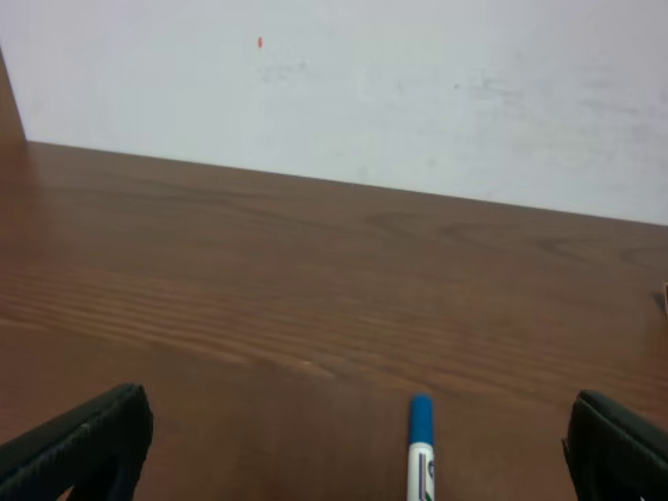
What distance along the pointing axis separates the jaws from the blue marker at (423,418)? 13.5 cm
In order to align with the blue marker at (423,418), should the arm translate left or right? right
